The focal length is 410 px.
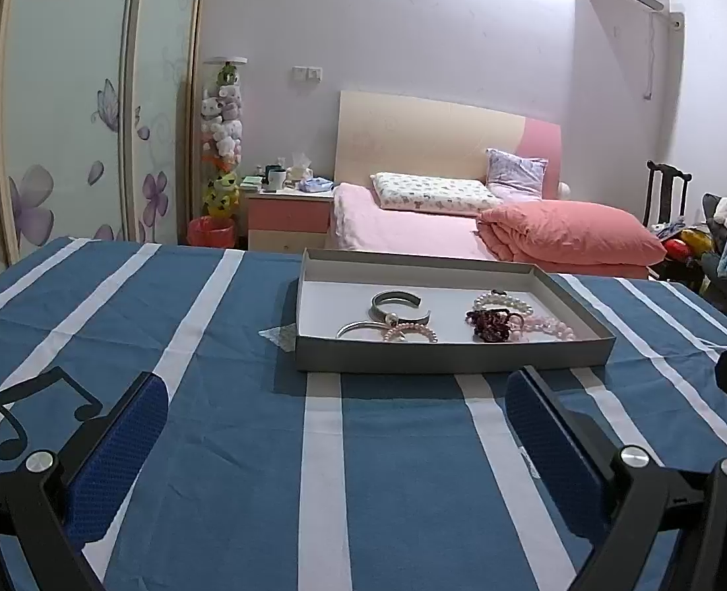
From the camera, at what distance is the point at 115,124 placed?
123.3 centimetres

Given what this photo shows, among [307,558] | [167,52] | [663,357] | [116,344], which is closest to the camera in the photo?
[307,558]

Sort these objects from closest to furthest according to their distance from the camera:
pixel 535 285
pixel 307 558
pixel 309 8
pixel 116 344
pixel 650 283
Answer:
pixel 307 558 → pixel 116 344 → pixel 535 285 → pixel 650 283 → pixel 309 8

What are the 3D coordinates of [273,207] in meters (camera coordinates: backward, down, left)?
(-2.031, -0.452, 0.464)

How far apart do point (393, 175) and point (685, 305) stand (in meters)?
1.85

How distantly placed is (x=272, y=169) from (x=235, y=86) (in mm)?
510

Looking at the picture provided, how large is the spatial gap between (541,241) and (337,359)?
3.830 ft

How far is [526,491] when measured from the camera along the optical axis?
23.5 centimetres

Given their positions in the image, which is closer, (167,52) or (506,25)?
(167,52)

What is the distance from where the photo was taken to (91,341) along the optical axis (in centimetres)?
31.4

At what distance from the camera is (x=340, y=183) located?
7.430ft

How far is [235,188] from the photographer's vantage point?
2080 mm

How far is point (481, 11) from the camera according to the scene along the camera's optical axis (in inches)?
77.43

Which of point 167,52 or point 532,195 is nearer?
point 167,52

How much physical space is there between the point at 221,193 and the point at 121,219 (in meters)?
0.72

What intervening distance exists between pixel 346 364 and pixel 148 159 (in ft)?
5.52

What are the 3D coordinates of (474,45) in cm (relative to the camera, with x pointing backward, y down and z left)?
(-206.4, -149.2, -70.4)

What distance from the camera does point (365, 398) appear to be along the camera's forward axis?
31.2 centimetres

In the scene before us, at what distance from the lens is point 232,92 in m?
1.87

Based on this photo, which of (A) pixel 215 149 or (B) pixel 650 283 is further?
(A) pixel 215 149

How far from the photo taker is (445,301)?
1.569 ft

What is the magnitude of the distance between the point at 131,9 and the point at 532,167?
7.496 ft

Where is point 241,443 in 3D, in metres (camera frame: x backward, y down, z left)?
(-0.251, 0.100, 0.079)
